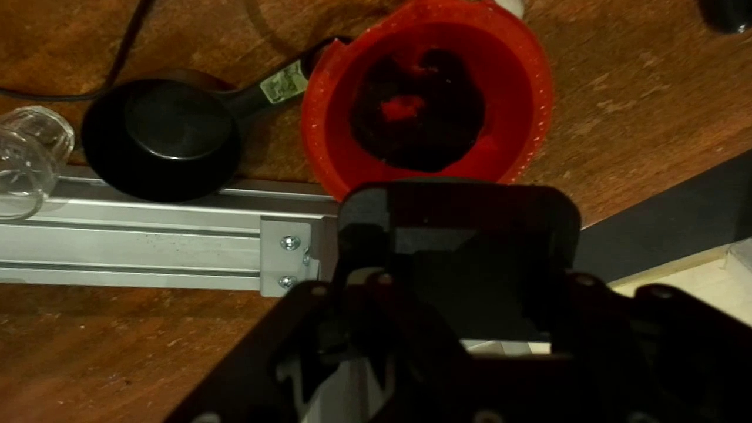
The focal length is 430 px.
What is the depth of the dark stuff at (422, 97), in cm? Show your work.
Physical span ≈ 8.4 cm
Edges: (399, 168), (439, 48)
Span in pixels = √((439 − 399)² + (168 − 48)²) = 126 px
Distance from the camera = focal length × physical span ÷ span in pixels = 430 × 8.4 ÷ 126 = 28.7 cm
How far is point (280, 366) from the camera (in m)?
0.090
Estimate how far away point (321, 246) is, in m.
0.275
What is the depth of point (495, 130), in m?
0.289
